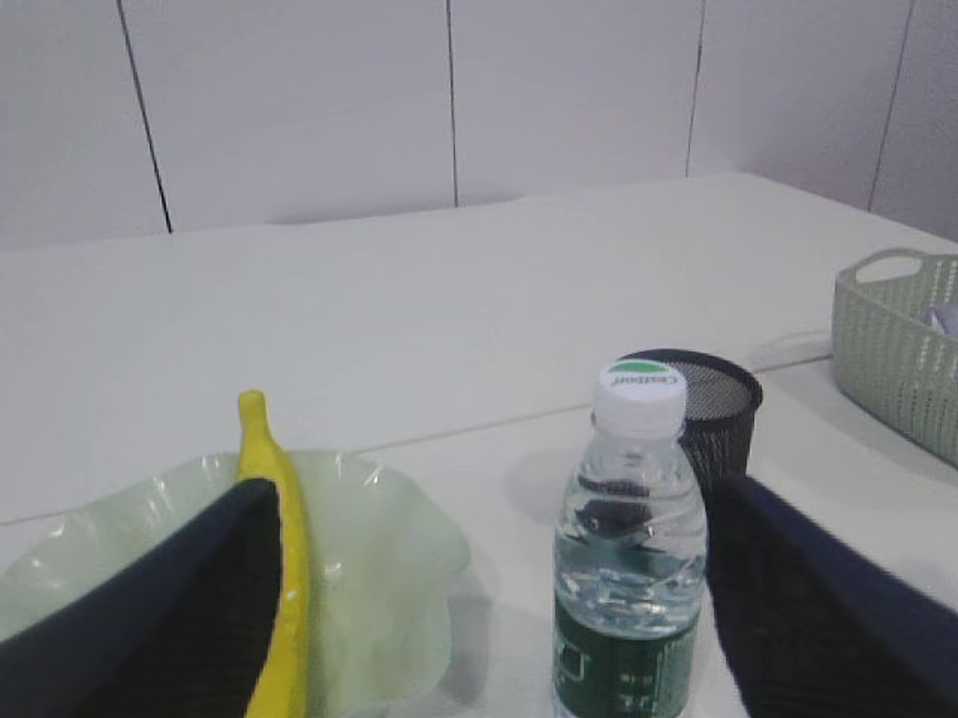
* **sideways offset of the bottle at (636,555) from fingertips:** 2 inches right.
* **sideways offset of the banana at (295,579) from fingertips:** 4 inches left.
* **fingertip advance needed to reach the bottle at (636,555):** 5 inches.
* **measured depth of the banana at (295,579):** 14 inches.
